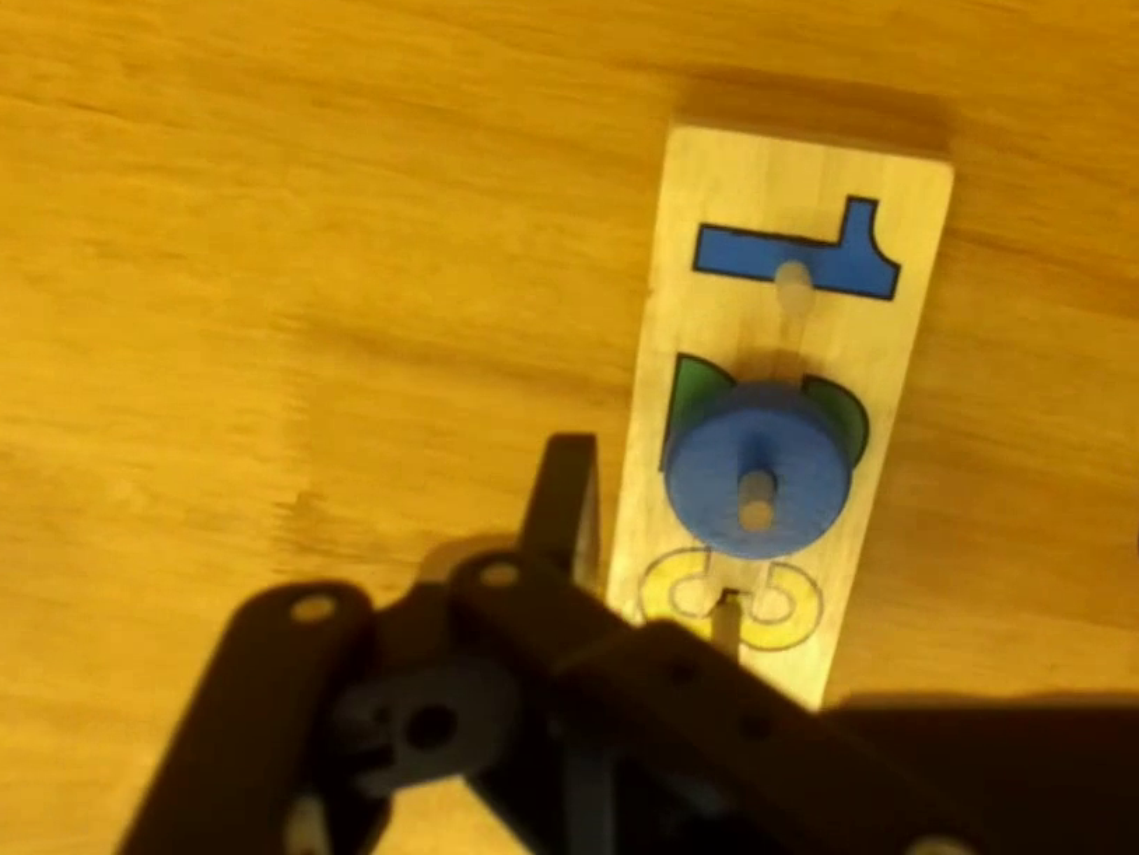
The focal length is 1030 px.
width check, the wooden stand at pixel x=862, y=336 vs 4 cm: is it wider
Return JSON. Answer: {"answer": true}
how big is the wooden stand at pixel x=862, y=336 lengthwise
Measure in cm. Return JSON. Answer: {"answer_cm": 10.8}
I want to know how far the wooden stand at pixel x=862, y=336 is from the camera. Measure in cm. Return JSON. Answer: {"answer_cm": 20.2}
